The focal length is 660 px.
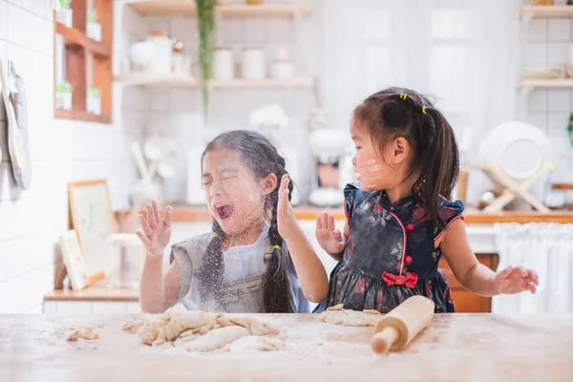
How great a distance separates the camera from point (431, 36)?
2.36m

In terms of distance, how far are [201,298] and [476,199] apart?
5.93 feet

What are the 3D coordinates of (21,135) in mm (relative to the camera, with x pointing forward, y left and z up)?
(1362, 550, 116)

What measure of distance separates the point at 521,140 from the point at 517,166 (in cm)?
9

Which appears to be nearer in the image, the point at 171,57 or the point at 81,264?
the point at 81,264

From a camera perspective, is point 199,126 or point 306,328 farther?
point 199,126

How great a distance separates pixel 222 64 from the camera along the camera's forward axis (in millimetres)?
2406

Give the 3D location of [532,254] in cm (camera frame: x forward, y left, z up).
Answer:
(210, -79, -20)

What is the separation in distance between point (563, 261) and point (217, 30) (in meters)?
1.48

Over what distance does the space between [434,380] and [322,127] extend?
1.88m

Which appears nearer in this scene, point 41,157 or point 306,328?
point 306,328

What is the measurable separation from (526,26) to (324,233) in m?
1.77

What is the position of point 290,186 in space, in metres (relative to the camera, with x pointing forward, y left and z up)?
(1.02, -0.01, 0.01)

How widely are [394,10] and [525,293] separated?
107cm

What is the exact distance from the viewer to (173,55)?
233 cm

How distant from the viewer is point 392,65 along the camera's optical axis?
2.38 metres

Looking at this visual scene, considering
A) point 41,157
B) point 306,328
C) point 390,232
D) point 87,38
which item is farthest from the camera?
point 87,38

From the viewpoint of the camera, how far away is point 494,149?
223cm

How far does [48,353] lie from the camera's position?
2.33ft

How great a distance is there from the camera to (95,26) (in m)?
2.03

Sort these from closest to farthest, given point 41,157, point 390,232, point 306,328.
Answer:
1. point 306,328
2. point 390,232
3. point 41,157

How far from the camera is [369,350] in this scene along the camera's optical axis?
2.36ft

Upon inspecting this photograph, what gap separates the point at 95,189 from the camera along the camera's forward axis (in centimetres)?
195
